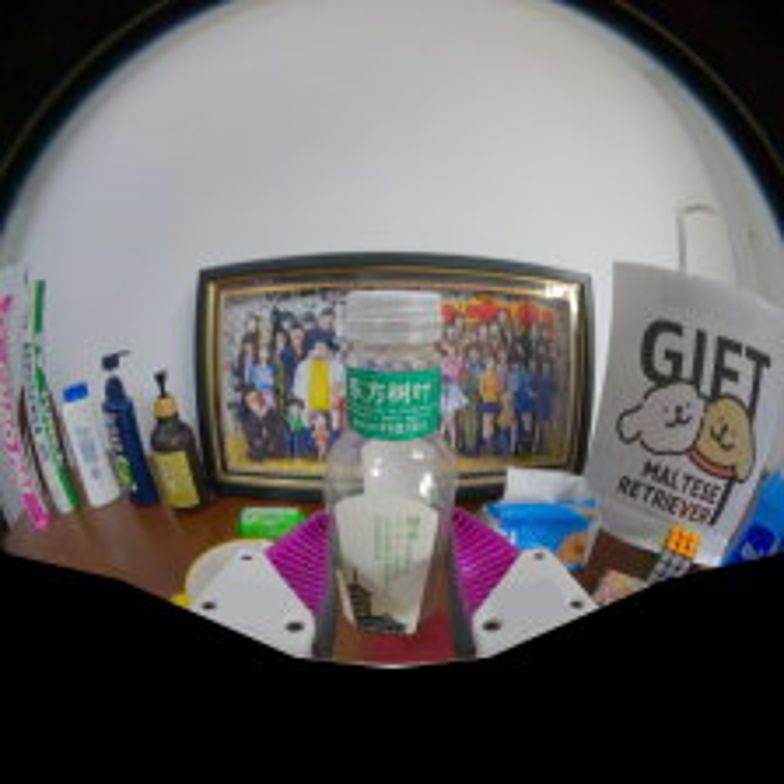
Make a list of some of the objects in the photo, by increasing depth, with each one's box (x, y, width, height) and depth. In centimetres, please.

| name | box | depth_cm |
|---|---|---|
| blue tissue pack | [486, 500, 109, 70] | 26.4 |
| brown pump bottle | [150, 371, 60, 140] | 31.9 |
| green box | [238, 508, 66, 31] | 32.5 |
| framed group photo | [196, 252, 396, 248] | 39.6 |

